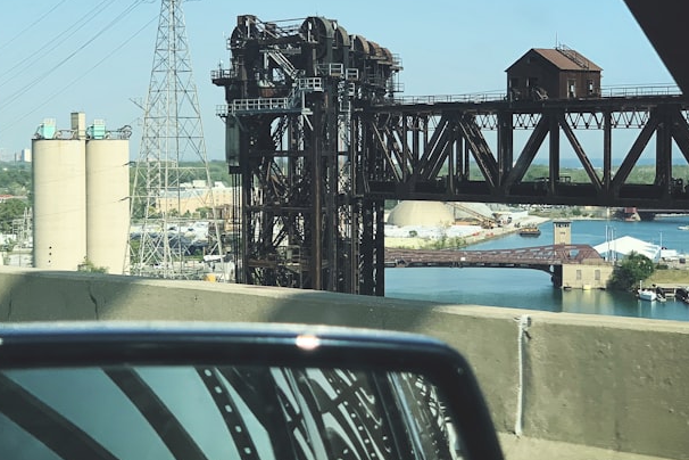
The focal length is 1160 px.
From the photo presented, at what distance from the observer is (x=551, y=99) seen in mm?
47509

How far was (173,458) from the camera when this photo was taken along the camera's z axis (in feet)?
6.23

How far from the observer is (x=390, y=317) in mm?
7140

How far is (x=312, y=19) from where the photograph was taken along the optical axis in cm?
5621

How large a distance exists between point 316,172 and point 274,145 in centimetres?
342

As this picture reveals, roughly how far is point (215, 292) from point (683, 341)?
127 inches

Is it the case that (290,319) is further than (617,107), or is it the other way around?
(617,107)

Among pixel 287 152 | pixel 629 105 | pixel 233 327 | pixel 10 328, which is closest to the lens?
pixel 10 328

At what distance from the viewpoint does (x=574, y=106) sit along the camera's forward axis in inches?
1823

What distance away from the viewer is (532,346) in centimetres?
676

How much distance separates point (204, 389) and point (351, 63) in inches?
2202

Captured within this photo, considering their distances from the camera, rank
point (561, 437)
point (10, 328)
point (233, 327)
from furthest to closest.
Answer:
point (561, 437) > point (233, 327) > point (10, 328)

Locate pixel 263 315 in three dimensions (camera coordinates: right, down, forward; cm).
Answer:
(-55, 58, 779)

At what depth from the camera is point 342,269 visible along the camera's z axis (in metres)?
63.4

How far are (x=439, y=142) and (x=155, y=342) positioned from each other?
49845mm

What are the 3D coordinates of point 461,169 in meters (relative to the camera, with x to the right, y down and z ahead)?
(5.23, -2.74, 52.70)

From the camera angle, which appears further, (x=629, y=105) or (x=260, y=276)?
(x=260, y=276)

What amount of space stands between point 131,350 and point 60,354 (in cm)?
13

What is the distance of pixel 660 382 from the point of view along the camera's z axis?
6316 mm

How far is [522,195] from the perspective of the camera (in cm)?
5238

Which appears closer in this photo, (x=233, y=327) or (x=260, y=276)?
(x=233, y=327)

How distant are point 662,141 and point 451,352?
1743 inches

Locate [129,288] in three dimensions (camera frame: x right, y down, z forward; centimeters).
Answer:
(-163, 44, 865)
